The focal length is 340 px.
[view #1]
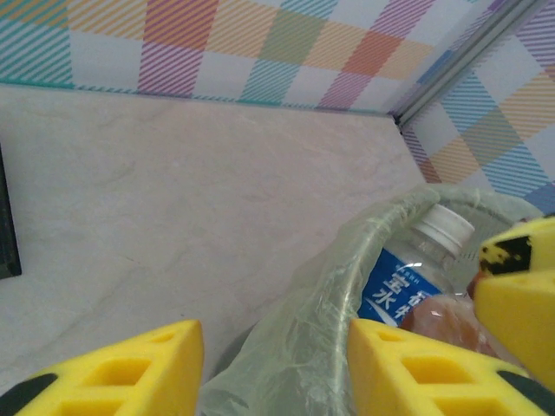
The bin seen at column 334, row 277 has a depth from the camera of 16 centimeters.
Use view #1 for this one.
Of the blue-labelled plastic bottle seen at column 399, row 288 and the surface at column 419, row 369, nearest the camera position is the surface at column 419, row 369.
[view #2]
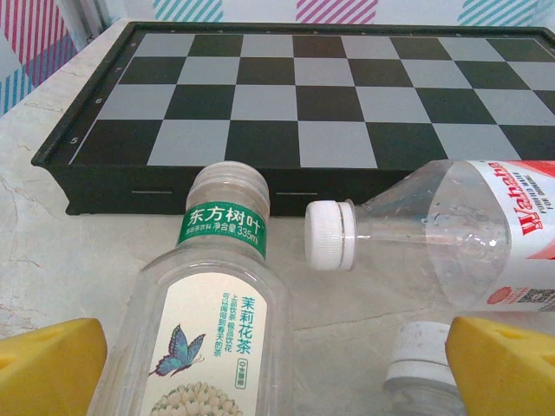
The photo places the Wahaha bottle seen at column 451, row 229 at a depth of 12 centimeters.
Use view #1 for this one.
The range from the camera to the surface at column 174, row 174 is 47 centimeters.
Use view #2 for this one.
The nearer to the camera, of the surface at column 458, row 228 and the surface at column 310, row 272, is the surface at column 458, row 228.
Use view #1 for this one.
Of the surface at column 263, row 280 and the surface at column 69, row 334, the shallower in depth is the surface at column 69, row 334.
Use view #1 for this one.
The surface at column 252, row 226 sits 49 centimeters from the camera.
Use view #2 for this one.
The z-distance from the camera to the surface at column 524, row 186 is 14 centimeters.
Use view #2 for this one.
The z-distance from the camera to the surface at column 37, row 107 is 28 centimeters.
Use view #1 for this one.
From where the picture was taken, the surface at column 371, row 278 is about 20 centimeters away.
